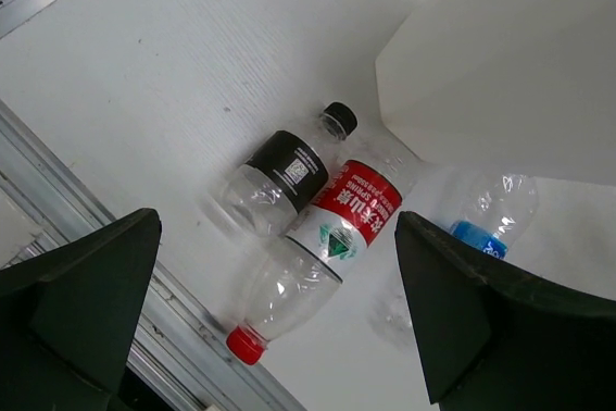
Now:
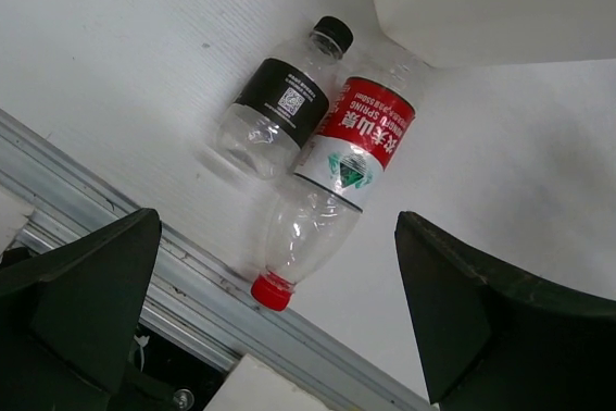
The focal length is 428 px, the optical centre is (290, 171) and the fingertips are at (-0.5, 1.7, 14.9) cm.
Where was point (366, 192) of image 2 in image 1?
[349, 264]
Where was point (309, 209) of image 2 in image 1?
[293, 271]
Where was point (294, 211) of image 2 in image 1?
[280, 271]
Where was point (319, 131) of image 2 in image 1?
[315, 202]
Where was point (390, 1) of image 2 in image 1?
[393, 100]
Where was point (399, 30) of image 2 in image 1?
[398, 126]
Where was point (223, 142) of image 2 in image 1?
[228, 198]
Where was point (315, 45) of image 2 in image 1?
[323, 125]
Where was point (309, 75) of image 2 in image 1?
[315, 150]
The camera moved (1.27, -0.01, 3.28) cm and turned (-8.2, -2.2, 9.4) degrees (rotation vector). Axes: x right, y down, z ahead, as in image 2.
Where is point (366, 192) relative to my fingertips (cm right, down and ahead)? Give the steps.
Match in image 1: (349, 264)
Lens distortion: small
Corrected for the turn = (349, 264) rotated by (8.2, 2.2, -9.4) degrees = (374, 190)
Shift in x = 374 − 366 = 8 px, too small to triangulate
Depth ≈ 32.5 cm
Right of the camera = (x − centre x) × depth ÷ focal length = (366 − 290) × 32.5 ÷ 428 = 5.8 cm
Down from the camera = (y − centre y) × depth ÷ focal length = (192 − 171) × 32.5 ÷ 428 = 1.6 cm
From the fingertips = (right, down, depth) − fingertips = (5.8, 1.6, 32.5) − (-0.5, 1.7, 14.9) = (6.3, -0.1, 17.6) cm
Between the fingers? no
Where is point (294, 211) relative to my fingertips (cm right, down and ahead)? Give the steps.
Match in image 1: (280, 271)
Lens distortion: small, but the parallax is too slight for a reliable depth
Depth ≈ 32.7 cm
Right of the camera = (x − centre x) × depth ÷ focal length = (294 − 290) × 32.7 ÷ 428 = 0.3 cm
Down from the camera = (y − centre y) × depth ÷ focal length = (211 − 171) × 32.7 ÷ 428 = 3.1 cm
From the fingertips = (right, down, depth) − fingertips = (0.3, 3.1, 32.7) − (-0.5, 1.7, 14.9) = (0.8, 1.4, 17.8) cm
Between the fingers? no
